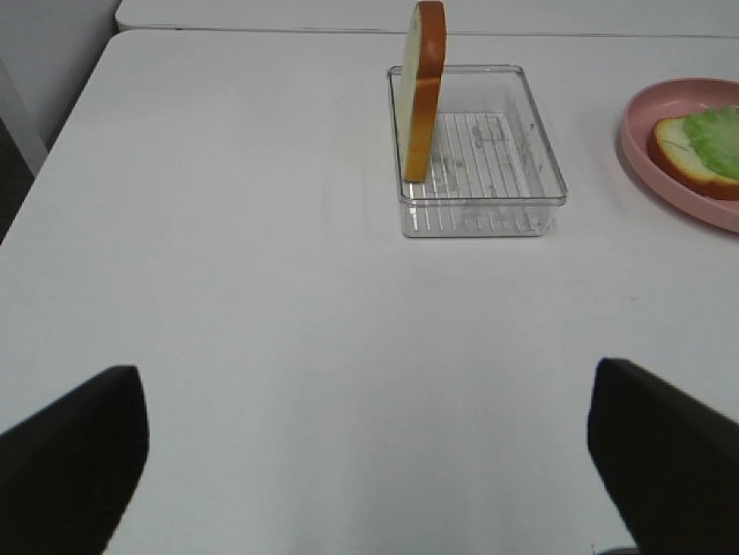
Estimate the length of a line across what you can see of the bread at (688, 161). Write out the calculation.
Real size ≈ 9.1 cm
Edge pixels: (657, 123), (718, 198)
Size in the image = √((718 − 657)² + (198 − 123)²) = 97 px
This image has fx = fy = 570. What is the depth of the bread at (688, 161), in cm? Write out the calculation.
Distance = focal length × real size / size in the image = 570 × 9.1 / 97 = 53.5 cm
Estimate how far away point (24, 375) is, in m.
0.392
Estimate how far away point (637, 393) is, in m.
0.102
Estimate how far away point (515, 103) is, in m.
0.561
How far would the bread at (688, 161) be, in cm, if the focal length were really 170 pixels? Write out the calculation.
Distance = focal length × real size / size in the image = 170 × 9.1 / 97 = 15.9 cm
